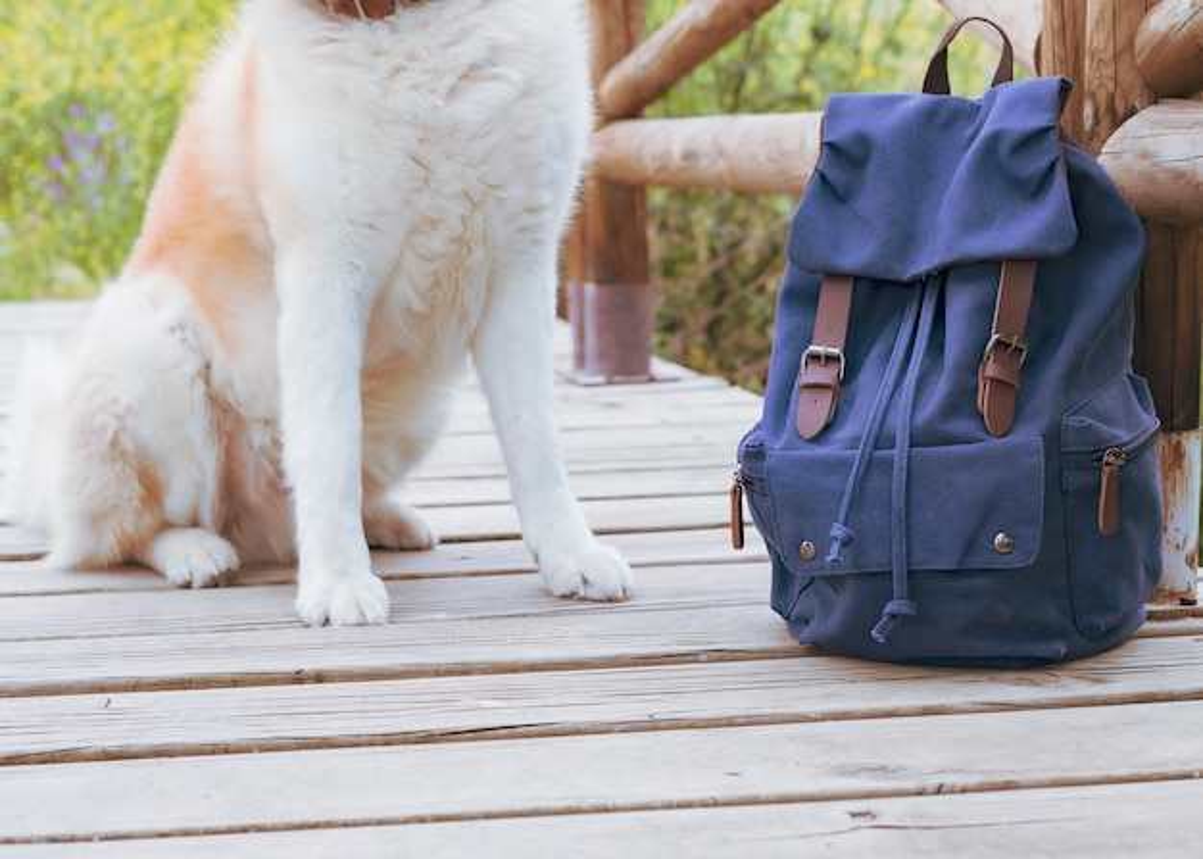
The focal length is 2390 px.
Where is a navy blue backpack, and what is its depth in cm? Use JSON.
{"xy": [957, 391], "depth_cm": 165.4}
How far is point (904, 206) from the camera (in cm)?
173.3
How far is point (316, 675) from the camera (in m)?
1.73
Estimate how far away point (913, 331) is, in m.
1.70
